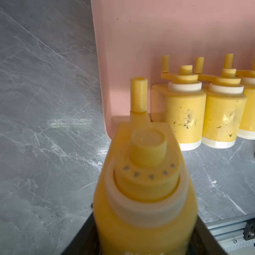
Q1. What's the camera depth reading for the yellow sharpener at pixel (x=144, y=187)?
A1. 48 millimetres.

Q2. Need the closer of the spot at pixel (x=253, y=127) and the spot at pixel (x=201, y=162) to the camera.
A2. The spot at pixel (x=253, y=127).

Q3. Camera-to-spot at pixel (x=24, y=165) range?
A3. 237 millimetres.

Q4. Say how far the spot at pixel (x=102, y=77) is from the yellow sharpener at pixel (x=144, y=187).
A4. 165 millimetres.

Q5. What's the range from the camera to the spot at pixel (x=102, y=77)?
A5. 188 millimetres.

